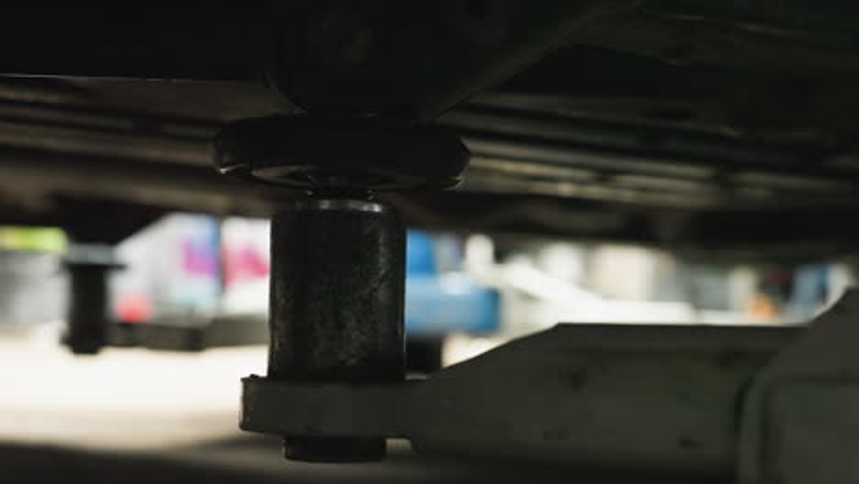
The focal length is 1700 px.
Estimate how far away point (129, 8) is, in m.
0.904
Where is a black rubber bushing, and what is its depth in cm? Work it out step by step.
Location: (340, 153)
Endpoints: (213, 147), (467, 158)
Size in the image = sqrt((467 - 213)^2 + (158 - 147)^2) = 254 px
Real size ≈ 12.5 cm
Depth = focal length * real size / size in the image = 1700 * 12.5 / 254 = 83.7 cm
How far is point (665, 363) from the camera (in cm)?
80.6
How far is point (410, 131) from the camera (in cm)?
84.1
